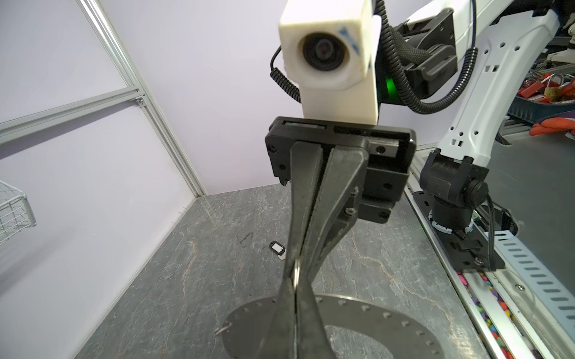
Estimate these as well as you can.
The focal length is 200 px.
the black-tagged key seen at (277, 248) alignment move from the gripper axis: left by 3 cm, down by 27 cm
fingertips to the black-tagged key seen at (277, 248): 41 cm
